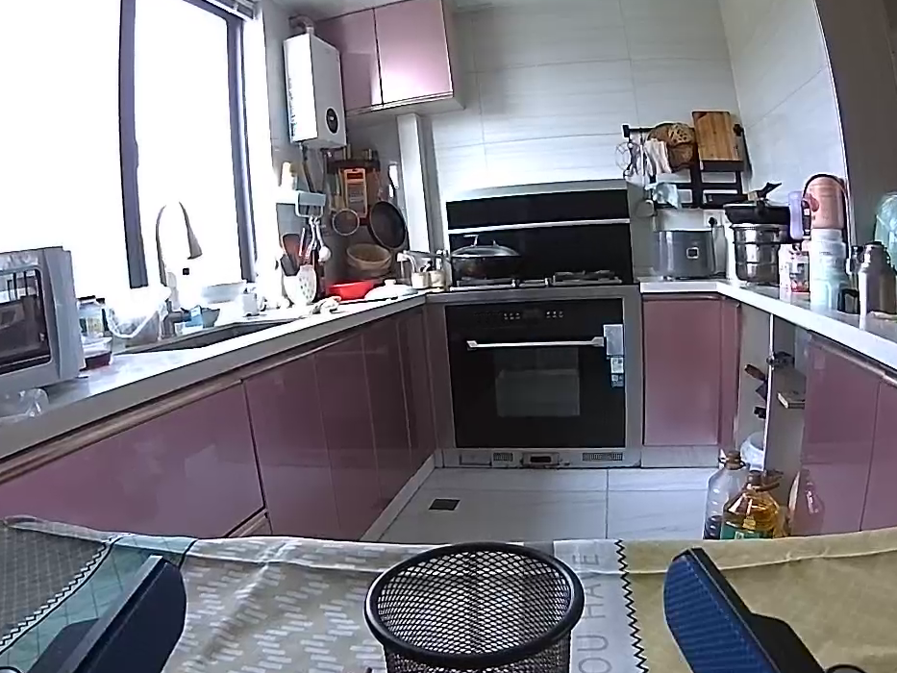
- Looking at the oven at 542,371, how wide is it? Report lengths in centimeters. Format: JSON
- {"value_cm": 82}
